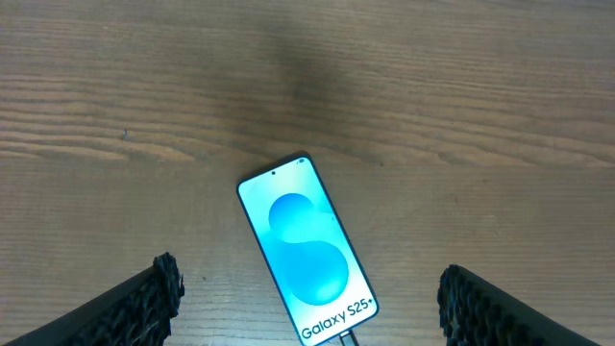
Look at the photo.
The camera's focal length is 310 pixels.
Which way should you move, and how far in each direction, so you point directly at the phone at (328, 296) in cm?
2 cm to the right / 14 cm down
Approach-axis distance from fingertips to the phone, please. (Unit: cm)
13 cm
